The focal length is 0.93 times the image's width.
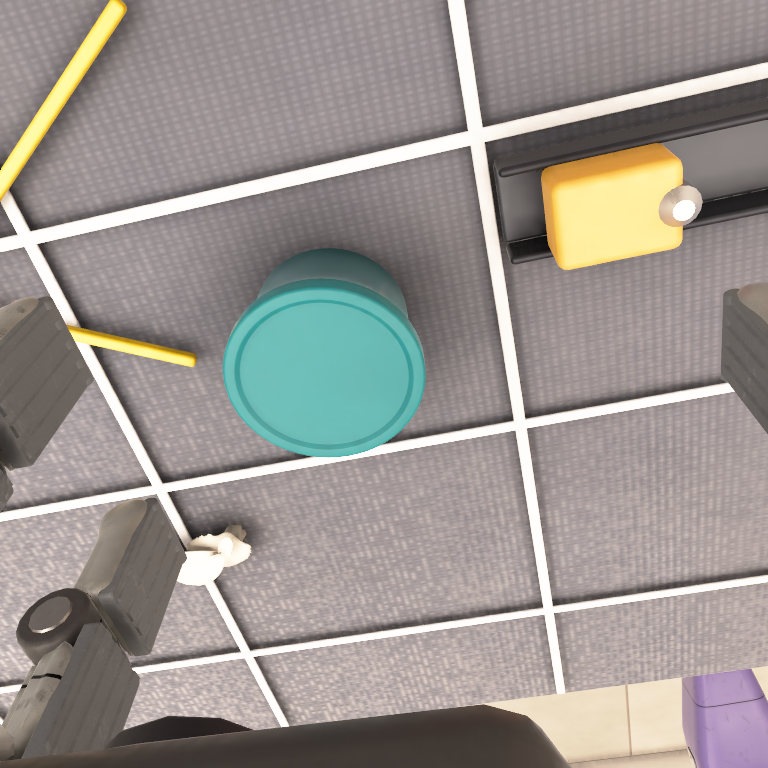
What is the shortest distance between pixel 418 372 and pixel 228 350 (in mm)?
78

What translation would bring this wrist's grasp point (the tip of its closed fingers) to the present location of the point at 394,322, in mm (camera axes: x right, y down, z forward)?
(-1, -25, 130)

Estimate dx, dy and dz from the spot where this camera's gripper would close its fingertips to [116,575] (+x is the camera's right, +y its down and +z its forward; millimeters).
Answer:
(-61, 39, -3)

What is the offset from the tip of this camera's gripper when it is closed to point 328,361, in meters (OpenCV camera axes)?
(-0.028, -0.010, 0.143)

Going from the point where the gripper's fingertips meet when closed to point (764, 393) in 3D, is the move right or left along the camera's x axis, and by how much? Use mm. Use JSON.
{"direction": "right", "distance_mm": 63}

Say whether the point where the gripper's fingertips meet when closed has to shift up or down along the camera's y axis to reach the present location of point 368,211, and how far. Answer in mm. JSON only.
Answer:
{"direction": "up", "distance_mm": 77}

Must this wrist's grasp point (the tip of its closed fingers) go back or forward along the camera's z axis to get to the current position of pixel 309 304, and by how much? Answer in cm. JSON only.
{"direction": "forward", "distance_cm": 12.8}

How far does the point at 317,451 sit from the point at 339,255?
8.7cm

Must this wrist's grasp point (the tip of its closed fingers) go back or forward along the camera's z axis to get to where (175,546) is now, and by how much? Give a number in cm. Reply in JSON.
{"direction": "forward", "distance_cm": 2.1}

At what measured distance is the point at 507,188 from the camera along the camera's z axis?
303 mm

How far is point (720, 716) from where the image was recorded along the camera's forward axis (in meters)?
0.81

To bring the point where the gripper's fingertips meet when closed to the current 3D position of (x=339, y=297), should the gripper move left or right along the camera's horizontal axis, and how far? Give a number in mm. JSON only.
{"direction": "left", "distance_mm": 22}

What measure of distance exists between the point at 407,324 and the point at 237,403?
0.264 ft

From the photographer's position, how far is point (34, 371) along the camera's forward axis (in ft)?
0.43

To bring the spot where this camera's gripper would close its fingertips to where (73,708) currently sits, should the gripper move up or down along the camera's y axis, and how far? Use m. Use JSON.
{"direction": "down", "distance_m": 0.056}

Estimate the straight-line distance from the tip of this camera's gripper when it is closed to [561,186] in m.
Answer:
0.14

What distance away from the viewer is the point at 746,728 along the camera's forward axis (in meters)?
0.81

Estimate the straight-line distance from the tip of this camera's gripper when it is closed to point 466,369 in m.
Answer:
0.21

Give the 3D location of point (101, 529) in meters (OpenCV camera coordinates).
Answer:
(-0.064, 0.033, 0.165)

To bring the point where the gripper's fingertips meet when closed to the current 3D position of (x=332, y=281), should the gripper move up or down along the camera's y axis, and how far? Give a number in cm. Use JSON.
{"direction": "up", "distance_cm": 4.1}
